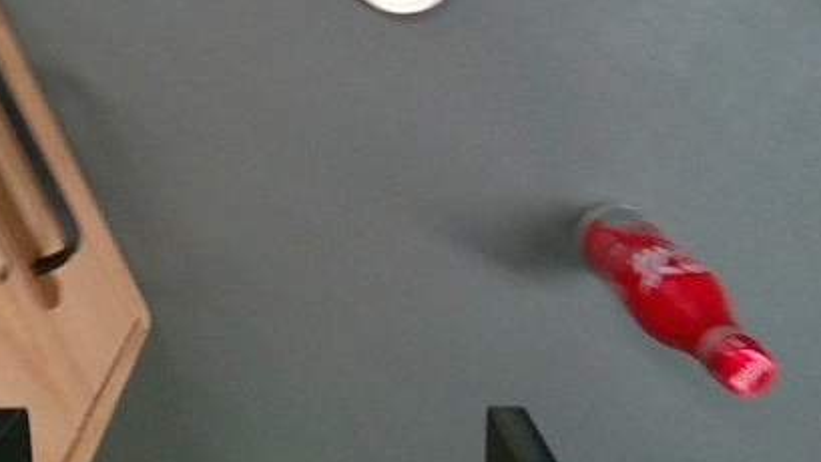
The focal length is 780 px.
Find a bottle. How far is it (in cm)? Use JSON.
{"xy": [665, 288], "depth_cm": 44.7}
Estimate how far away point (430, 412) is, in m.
0.605
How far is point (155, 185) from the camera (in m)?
0.562
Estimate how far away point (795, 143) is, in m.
0.543
